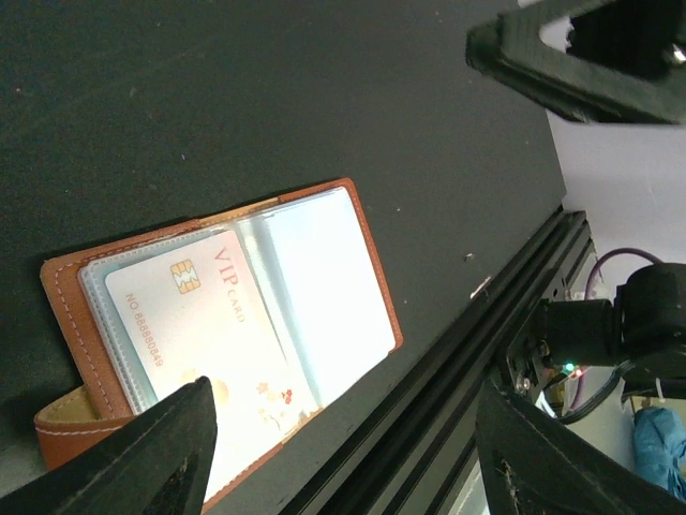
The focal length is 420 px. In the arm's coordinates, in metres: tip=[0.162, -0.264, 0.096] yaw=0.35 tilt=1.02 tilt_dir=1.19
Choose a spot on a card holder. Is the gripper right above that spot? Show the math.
Card holder: pixel (282, 284)
Going straight down, the gripper lands at: (169, 389)
Gap right in the image: about 0.044 m
Gap up in the image: about 0.045 m
Image right, in the arm's axes = (cos(yaw), sin(yaw)) = (cos(0.35), sin(0.35)) = (0.939, 0.343)
Image up, in the arm's axes = (-sin(yaw), cos(yaw)) = (-0.343, 0.939)
Move = gap right * image right + gap up * image up = 0.044 * (0.939, 0.343) + 0.045 * (-0.343, 0.939) = (0.026, 0.057) m
Goal = tip + move = (0.162, -0.264) + (0.026, 0.057) = (0.188, -0.207) m
Distance to move = sqrt(0.026^2 + 0.057^2) = 0.063 m
Lined up (within 0.02 m)? 0.063 >= 0.02, so no
